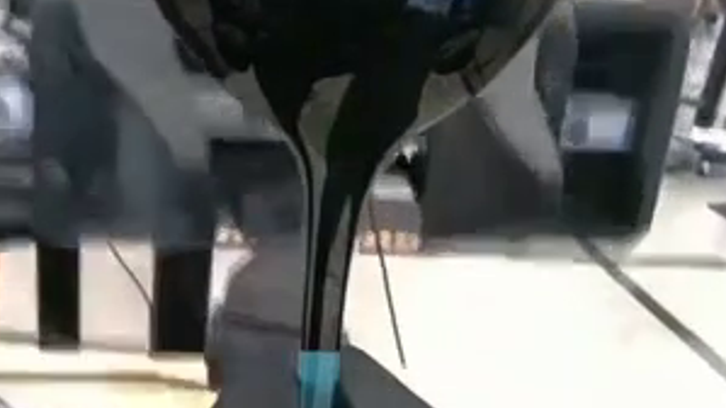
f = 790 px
Operator: So how far away from us is the spot at column 409, row 316 in this picture? Reply in plain English.
Robot: The camera is separated from the spot at column 409, row 316 by 2.547 metres.
Operator: Say whether the spot at column 263, row 401 sits closer to the lens than the spot at column 656, row 353 does. Reply YES or NO.
Robot: YES
Operator: Is the spot at column 120, row 49 less than 0.3 metres out from the lens? Reply YES or NO.
Robot: YES
Operator: Which is closest to the camera between the spot at column 8, row 360 and the spot at column 457, row 78? Reply in plain English.
Robot: From the camera's viewpoint, the closer of the spot at column 8, row 360 and the spot at column 457, row 78 is the spot at column 457, row 78.
Operator: Find the distance between the spot at column 668, row 384 and the camera. Reply in plain English.
Robot: In this image, the depth of the spot at column 668, row 384 is roughly 2.400 metres.
Operator: Estimate the distance that separates the spot at column 409, row 316 and the spot at column 457, row 78. Reply in plain English.
Robot: The straight-line distance between the spot at column 409, row 316 and the spot at column 457, row 78 is 2.485 metres.
Operator: What's the spatial distance between the spot at column 120, row 49 and the spot at column 263, row 401? Reply in plain English.
Robot: Measured in 3D, the distance from the spot at column 120, row 49 to the spot at column 263, row 401 is 0.099 metres.
